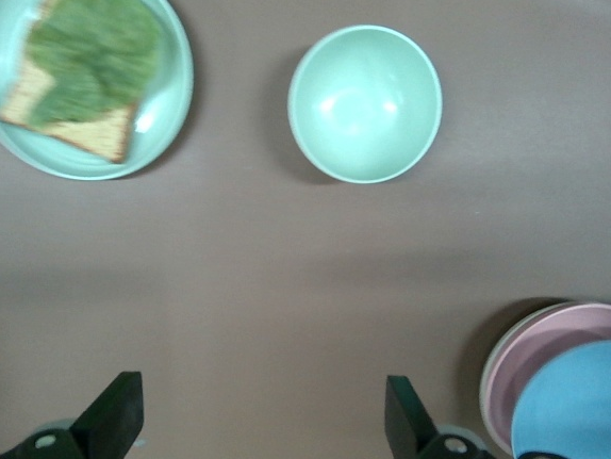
How far is the fingertip position from the beige plate seen at <501, 350>? [centimetres] Round it.
36
